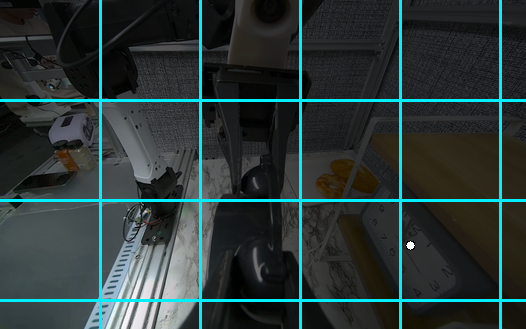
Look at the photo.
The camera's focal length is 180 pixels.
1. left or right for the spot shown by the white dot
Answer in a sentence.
To center on the spot shown by the white dot, the arm must translate right.
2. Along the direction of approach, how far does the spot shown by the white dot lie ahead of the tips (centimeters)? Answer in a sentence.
The gripper's remaining advance to be level with the spot shown by the white dot is 11.5 centimeters.
